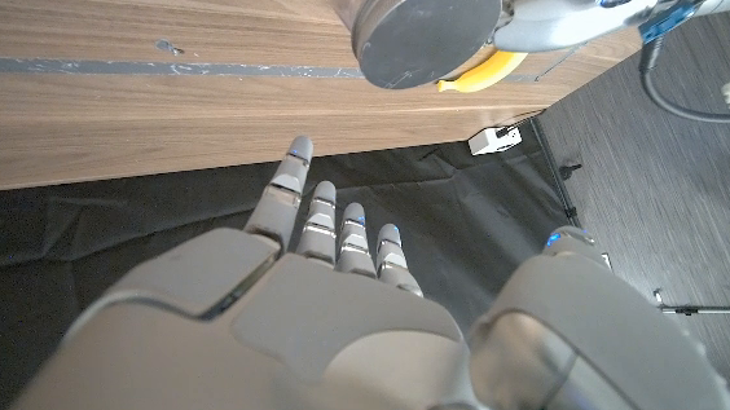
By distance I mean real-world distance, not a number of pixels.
Estimate the distance that separates pixel x=427, y=212 and pixel x=394, y=166. Roughly is fine. Reply in plain English.
Pixel x=427, y=212 and pixel x=394, y=166 sit about 135 millimetres from each other.

Estimate the distance that separates pixel x=373, y=203 and pixel x=426, y=250. Roughly is fine. Reply in plain English.
Pixel x=373, y=203 and pixel x=426, y=250 sit about 166 millimetres from each other.

Estimate the distance that separates pixel x=132, y=0 and pixel x=541, y=180. Roughly is fine. Reply in plain English.
Pixel x=132, y=0 and pixel x=541, y=180 sit about 1024 millimetres from each other.

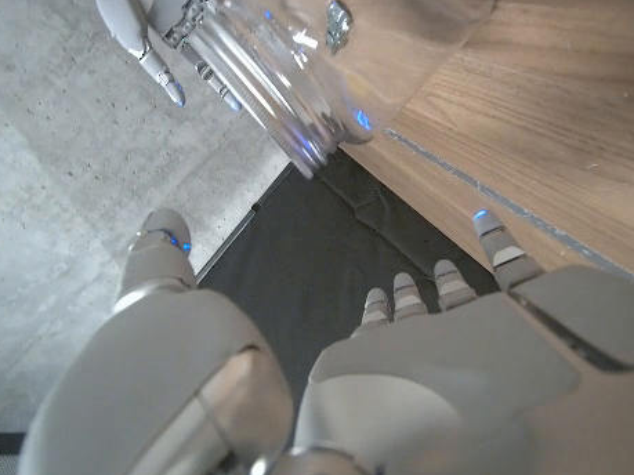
Estimate the distance that separates pixel x=98, y=142 and pixel x=239, y=194. Roughly is fine. Reply in plain English.
Pixel x=98, y=142 and pixel x=239, y=194 sit about 395 millimetres from each other.

Estimate the distance that separates pixel x=629, y=72 and pixel x=520, y=54. Roughly is fine. Reply in plain English.
Pixel x=629, y=72 and pixel x=520, y=54 sit about 54 millimetres from each other.

Estimate the distance that separates pixel x=381, y=153 and pixel x=565, y=50. Roughly is fine. Reply in plain English.
Pixel x=381, y=153 and pixel x=565, y=50 sit about 414 millimetres from each other.

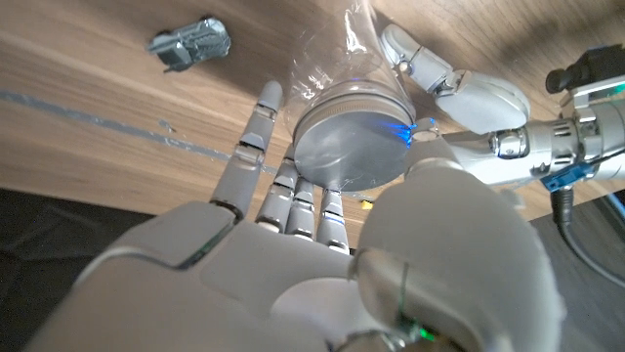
Estimate the distance that separates pixel x=361, y=204 and pixel x=149, y=155. Roughly is fine. Reply in plain English.
Pixel x=361, y=204 and pixel x=149, y=155 sit about 358 millimetres from each other.

Estimate the distance that separates pixel x=205, y=67 and pixel x=104, y=18. Roughly is fine. Reply in plain English.
Pixel x=205, y=67 and pixel x=104, y=18 sit about 81 millimetres from each other.

Estimate the distance that separates pixel x=287, y=53 and pixel x=214, y=237. Roughly is fine. Reply in plain English.
Pixel x=287, y=53 and pixel x=214, y=237 sit about 193 millimetres from each other.

